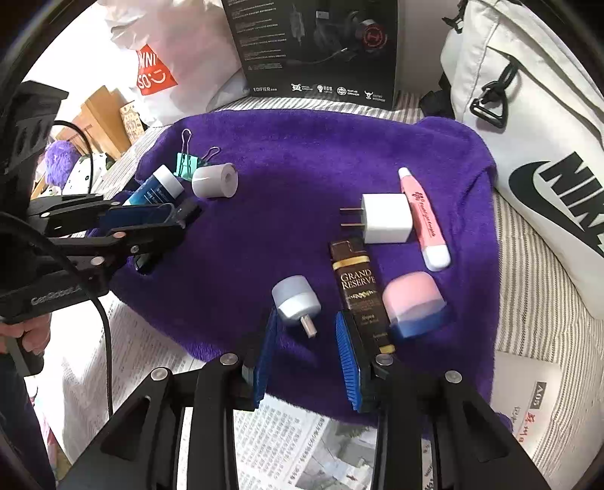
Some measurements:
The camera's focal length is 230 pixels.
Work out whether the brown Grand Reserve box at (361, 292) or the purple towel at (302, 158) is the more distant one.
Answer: The purple towel.
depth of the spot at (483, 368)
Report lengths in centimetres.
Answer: 8.0 cm.
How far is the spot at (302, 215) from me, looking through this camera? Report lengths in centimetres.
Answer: 17.0 cm.
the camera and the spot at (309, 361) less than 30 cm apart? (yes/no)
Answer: Yes.
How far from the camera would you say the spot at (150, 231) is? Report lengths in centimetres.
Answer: 12.1 cm.
